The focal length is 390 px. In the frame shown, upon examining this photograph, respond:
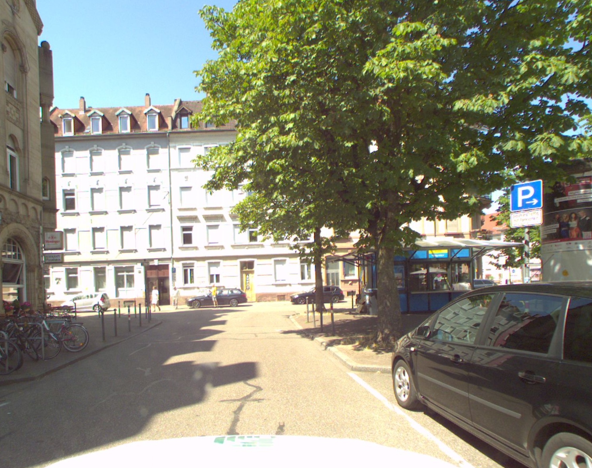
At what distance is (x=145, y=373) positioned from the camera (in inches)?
265

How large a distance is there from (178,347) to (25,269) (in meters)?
9.15

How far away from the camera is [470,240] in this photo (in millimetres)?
16832

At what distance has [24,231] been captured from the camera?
13976 mm

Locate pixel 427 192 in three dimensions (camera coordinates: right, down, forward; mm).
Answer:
(3049, -929, 10065)

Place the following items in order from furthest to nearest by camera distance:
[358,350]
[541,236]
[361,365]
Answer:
1. [541,236]
2. [358,350]
3. [361,365]

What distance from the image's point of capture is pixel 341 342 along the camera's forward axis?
962 cm

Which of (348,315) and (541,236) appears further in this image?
(348,315)

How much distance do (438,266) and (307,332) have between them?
24.4 feet

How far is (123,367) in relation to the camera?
24.5ft

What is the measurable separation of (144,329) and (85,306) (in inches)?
675

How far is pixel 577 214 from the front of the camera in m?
10.2

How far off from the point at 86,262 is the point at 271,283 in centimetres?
1696

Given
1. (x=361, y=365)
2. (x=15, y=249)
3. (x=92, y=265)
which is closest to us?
(x=361, y=365)

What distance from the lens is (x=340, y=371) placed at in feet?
22.9

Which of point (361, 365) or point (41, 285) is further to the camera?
point (41, 285)

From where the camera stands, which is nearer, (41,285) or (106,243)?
(41,285)

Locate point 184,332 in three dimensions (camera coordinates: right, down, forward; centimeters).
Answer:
(-412, 354, 1351)

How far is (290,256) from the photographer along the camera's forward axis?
35594mm

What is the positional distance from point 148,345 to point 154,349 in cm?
96

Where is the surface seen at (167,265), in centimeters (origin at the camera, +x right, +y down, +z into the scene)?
(-1185, 275, 3412)

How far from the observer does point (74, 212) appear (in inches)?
1312

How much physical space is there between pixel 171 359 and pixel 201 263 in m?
26.9
